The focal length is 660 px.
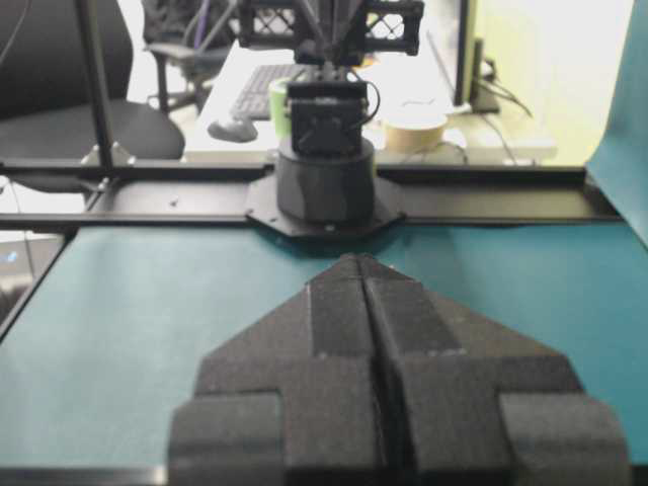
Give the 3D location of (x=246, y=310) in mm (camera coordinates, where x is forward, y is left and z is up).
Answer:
(542, 60, -47)

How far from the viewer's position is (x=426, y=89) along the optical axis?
114.5cm

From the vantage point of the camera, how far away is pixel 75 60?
171.5 centimetres

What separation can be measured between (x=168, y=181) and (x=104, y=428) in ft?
1.27

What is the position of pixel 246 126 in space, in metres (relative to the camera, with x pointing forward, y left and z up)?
(0.953, 0.106, 0.184)

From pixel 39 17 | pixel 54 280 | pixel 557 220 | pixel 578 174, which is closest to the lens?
pixel 54 280

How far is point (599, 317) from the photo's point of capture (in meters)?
0.52

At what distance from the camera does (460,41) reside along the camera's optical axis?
98.8 centimetres

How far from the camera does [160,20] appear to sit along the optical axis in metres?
2.59

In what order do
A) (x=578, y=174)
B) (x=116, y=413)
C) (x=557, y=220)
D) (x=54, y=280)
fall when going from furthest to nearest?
(x=578, y=174), (x=557, y=220), (x=54, y=280), (x=116, y=413)

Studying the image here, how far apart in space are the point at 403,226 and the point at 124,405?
1.061 feet

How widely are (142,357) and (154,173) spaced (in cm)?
32.5

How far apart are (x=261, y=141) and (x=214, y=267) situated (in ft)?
1.26

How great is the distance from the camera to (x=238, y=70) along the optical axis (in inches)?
50.03

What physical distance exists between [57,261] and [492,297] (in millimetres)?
394

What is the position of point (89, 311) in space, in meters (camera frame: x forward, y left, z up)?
(0.541, 0.190, -0.048)

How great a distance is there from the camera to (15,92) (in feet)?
5.51

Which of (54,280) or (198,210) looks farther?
(198,210)

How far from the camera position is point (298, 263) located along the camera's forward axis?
0.61 m

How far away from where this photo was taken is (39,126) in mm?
1663

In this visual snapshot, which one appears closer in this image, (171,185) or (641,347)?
(641,347)

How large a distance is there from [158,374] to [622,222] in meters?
0.48
